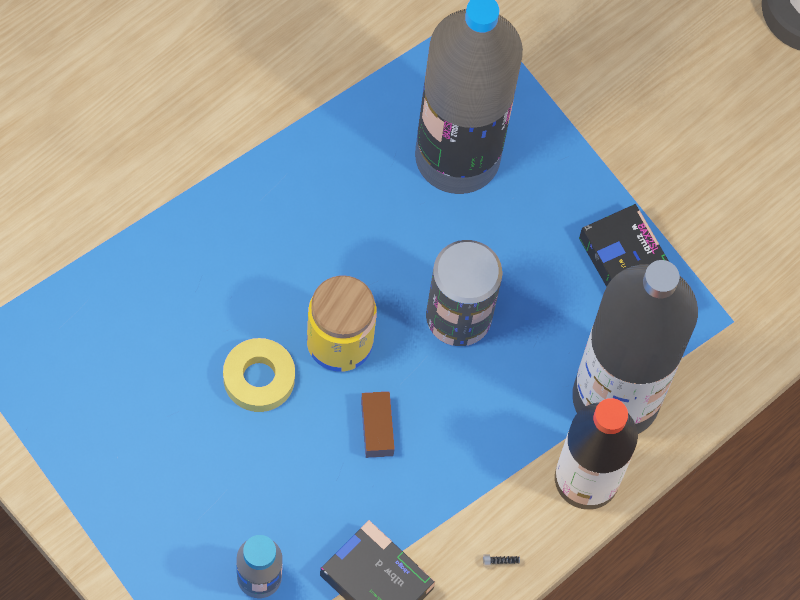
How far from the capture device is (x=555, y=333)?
2618 mm

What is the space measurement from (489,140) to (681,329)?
321mm

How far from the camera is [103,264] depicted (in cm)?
262.0

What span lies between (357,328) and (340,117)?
29.1cm

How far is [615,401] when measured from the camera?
2.393 metres

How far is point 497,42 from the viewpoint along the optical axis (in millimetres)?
2427

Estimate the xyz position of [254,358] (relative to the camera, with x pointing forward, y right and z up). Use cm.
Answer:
(257.5, -14.2, -5.7)

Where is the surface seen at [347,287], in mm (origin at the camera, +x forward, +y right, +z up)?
(2514, -50, 12)

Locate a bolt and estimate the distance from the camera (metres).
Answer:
[499,560], 2.518 metres

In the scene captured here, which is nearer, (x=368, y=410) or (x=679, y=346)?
(x=679, y=346)

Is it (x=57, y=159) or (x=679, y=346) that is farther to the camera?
(x=57, y=159)

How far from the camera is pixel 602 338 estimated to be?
2.399 m

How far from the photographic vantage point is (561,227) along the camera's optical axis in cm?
266.1

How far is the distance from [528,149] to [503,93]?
22.0cm

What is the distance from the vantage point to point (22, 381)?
8.429ft

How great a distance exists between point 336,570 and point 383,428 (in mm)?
152

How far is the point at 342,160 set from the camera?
8.780 ft

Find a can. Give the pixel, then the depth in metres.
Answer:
(463, 292), 2.497 metres

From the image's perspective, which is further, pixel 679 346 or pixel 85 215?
pixel 85 215
